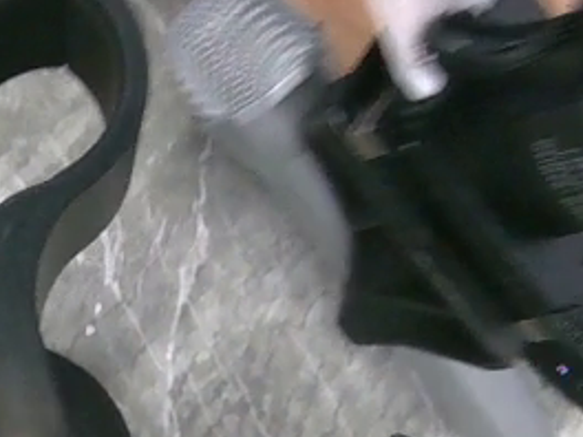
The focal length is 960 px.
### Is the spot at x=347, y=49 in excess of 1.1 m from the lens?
No

